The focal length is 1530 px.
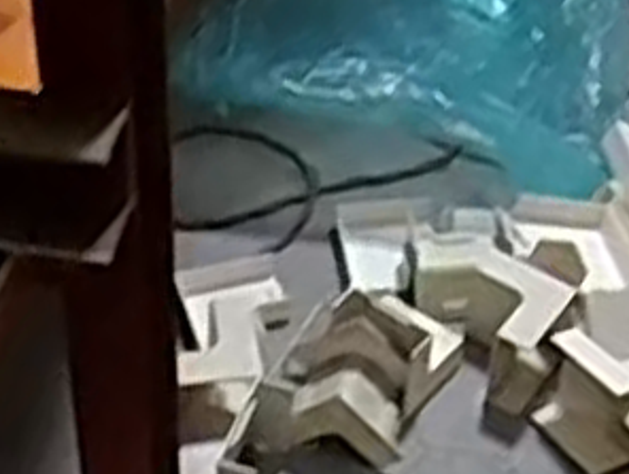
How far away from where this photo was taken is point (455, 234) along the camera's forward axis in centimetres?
103.5

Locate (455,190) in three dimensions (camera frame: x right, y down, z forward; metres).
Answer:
(0.101, -0.033, 1.090)

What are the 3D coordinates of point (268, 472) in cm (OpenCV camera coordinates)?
(-2.7, 13.9, 91.2)

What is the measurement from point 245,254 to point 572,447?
263 millimetres

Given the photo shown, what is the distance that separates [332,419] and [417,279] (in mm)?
134

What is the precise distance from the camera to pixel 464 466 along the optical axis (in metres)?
0.931

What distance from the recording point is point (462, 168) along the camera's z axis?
1.062 meters

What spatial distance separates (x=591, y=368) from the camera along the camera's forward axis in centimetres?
90.5

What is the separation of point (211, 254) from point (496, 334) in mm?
213

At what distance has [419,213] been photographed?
1.060 metres

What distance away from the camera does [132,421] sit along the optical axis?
2.238 ft

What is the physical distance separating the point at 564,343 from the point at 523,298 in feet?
0.121

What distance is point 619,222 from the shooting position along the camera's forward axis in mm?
1009

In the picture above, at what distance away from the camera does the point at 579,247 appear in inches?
39.35

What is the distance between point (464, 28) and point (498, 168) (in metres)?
0.197

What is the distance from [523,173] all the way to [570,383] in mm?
181

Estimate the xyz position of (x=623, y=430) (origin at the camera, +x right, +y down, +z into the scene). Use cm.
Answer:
(18.2, 11.4, 89.8)

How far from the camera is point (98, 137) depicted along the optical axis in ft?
1.702
